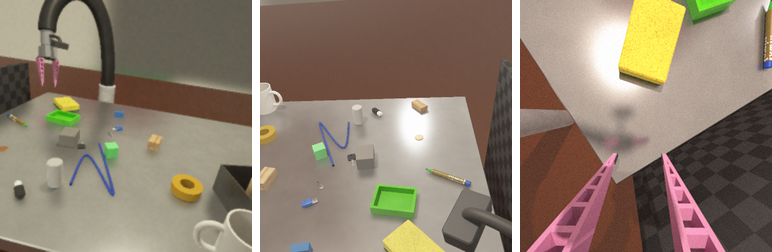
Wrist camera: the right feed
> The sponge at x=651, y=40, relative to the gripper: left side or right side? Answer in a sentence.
From the hand's current position, the sponge at x=651, y=40 is to the right.
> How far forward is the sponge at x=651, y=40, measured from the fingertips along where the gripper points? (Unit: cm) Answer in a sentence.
The sponge at x=651, y=40 lies ahead of the gripper tips, along the gripper axis, by 6.3 cm.
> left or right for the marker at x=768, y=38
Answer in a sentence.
Relative to the end effector, the marker at x=768, y=38 falls on the right.
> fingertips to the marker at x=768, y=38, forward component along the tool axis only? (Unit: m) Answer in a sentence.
Looking down the gripper's axis, the fingertips are behind the marker at x=768, y=38 by 0.122 m.
